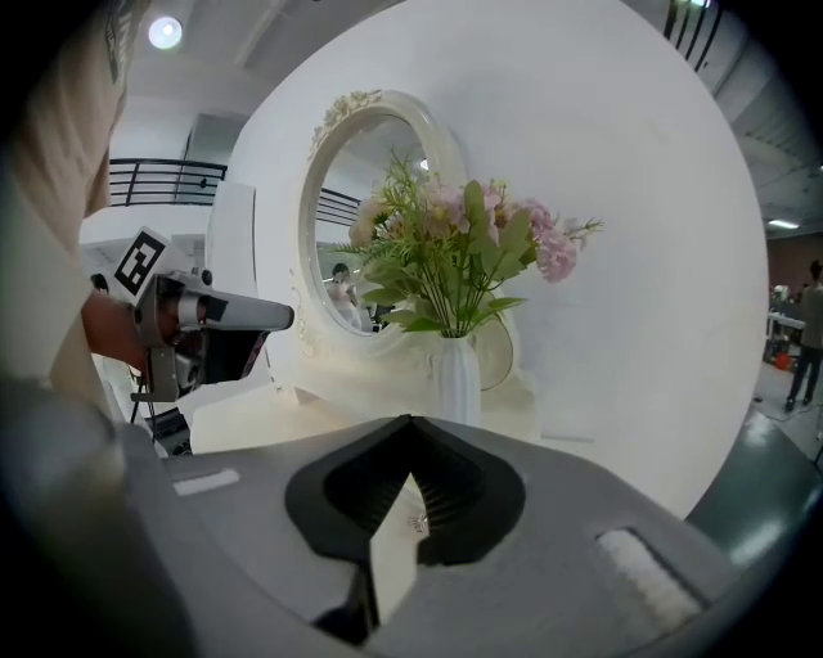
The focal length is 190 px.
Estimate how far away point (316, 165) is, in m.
0.45
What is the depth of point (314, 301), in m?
0.54
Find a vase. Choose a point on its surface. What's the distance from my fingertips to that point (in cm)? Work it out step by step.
Where the fingertips would meet: pixel (400, 416), depth ≈ 10.7 cm
Vase: pixel (455, 364), depth ≈ 22.7 cm
Forward = object depth - fingertip depth = 22.7 - 10.7 = 12.0 cm
Right of the fingertips ≈ 5.9 cm
Down from the fingertips ≈ -0.6 cm
Straight-line distance = √(forward² + right² + down²) = √(12.0² + 5.9² + (-0.6)²) = 13.4 cm
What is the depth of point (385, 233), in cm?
19.5
